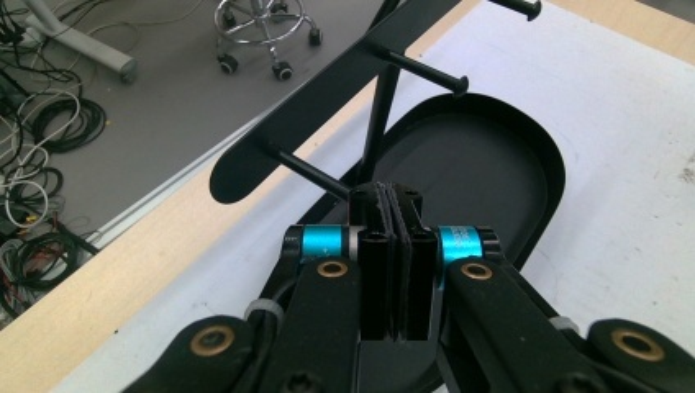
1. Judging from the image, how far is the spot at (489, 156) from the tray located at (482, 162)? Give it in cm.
1.1 centimetres
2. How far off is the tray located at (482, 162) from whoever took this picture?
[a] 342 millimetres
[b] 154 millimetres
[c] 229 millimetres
[a] 342 millimetres
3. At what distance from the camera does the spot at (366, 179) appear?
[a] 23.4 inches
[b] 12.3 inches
[b] 12.3 inches
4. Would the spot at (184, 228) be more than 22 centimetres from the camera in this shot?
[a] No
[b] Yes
[b] Yes
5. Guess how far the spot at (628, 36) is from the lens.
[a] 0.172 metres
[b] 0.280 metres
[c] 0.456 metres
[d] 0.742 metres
[c] 0.456 metres
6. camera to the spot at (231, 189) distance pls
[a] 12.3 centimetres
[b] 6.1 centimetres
[a] 12.3 centimetres
